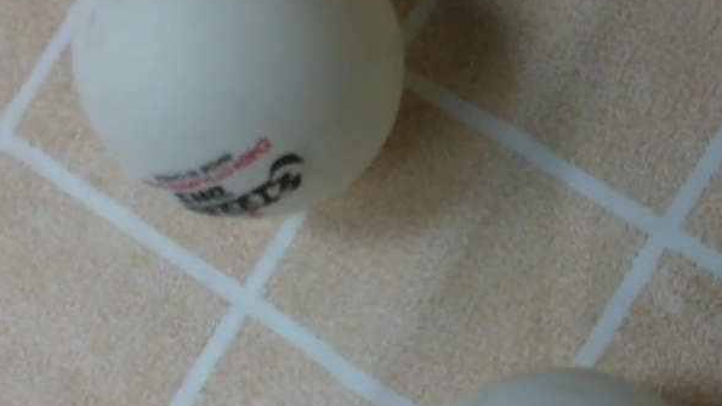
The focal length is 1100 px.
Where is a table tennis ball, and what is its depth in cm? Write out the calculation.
Location: (236, 45)
Edge pixels: (72, 55), (402, 55)
Apparent span = 402 − 72 = 330 px
True span ≈ 3.9 cm
Depth = focal length × true span ÷ apparent span = 1100 × 3.9 ÷ 330 = 13.0 cm
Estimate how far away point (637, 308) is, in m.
0.15
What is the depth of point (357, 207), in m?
0.16
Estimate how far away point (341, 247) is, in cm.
15.7
